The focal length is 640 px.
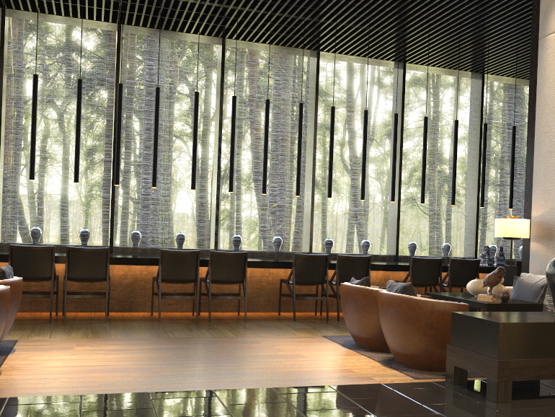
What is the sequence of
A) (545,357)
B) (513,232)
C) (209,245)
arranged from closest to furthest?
(545,357)
(513,232)
(209,245)

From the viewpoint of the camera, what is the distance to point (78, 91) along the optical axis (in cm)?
794

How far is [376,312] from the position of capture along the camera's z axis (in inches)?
223

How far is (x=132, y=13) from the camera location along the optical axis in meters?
9.29

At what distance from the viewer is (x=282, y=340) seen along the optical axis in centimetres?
624

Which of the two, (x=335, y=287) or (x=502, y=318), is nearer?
(x=502, y=318)

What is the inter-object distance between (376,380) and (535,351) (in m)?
1.13

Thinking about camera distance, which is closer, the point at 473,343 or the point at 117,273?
the point at 473,343

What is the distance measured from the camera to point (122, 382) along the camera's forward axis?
4.26 m

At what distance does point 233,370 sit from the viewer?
476 centimetres

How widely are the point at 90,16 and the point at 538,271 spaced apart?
22.3ft

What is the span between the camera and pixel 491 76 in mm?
11011

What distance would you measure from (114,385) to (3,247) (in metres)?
5.36

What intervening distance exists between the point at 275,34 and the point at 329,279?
3933mm

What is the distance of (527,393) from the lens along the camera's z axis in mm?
4273

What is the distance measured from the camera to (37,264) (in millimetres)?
7008

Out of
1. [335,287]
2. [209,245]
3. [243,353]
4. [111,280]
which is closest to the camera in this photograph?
[243,353]

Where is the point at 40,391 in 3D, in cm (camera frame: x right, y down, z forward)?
(-147, 114, 396)

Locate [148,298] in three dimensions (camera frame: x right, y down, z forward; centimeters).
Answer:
(-162, 113, 806)

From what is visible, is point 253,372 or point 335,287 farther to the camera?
point 335,287

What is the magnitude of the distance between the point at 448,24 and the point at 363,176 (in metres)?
2.32

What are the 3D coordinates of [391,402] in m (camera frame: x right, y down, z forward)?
(0.71, 1.21, 3.91)

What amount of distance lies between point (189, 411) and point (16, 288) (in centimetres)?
224
